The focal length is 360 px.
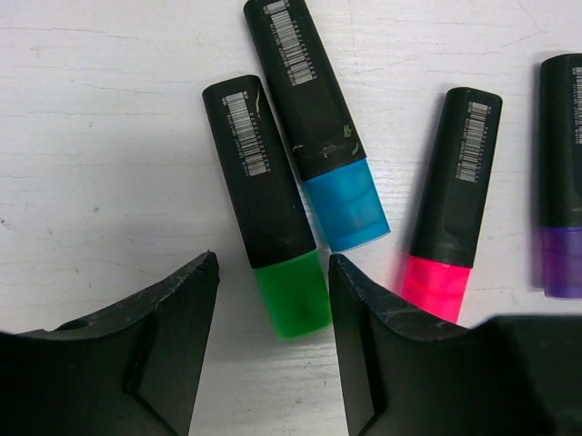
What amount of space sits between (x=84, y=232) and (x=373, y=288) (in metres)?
0.12

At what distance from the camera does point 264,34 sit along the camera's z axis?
136mm

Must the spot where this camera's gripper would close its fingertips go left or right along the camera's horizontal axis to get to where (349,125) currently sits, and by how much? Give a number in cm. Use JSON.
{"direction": "right", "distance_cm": 3.0}

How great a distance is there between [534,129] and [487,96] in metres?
0.03

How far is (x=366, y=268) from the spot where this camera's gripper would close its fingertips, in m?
0.04

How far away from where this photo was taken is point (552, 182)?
151 mm

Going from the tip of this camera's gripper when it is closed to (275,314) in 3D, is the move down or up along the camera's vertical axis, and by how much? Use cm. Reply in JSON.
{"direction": "down", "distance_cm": 2.1}

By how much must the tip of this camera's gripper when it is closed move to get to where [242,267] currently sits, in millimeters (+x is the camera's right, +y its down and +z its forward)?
(-13, 3, 4)

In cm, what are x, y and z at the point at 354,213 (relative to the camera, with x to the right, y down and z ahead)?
(2.7, -0.3, 13.8)

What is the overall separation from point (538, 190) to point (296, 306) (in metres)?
0.12

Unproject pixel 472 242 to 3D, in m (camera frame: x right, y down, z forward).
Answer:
(0.077, 0.008, 0.145)

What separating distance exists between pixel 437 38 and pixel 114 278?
0.17 m

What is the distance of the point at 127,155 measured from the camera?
14.5 centimetres

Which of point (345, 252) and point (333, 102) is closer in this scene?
point (333, 102)

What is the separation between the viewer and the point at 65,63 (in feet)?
0.46

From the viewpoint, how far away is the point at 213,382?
0.16 meters

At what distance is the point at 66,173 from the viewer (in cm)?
14.4

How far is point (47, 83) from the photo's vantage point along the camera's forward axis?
5.54 inches

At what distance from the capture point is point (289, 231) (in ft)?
0.45

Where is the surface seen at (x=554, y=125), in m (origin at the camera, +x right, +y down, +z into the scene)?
(0.114, -0.041, 0.150)

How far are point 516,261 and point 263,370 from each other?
0.13 metres

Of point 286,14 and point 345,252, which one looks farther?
point 345,252

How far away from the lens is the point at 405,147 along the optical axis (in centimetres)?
15.5

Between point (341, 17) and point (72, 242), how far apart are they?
0.480ft

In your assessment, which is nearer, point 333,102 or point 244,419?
point 333,102
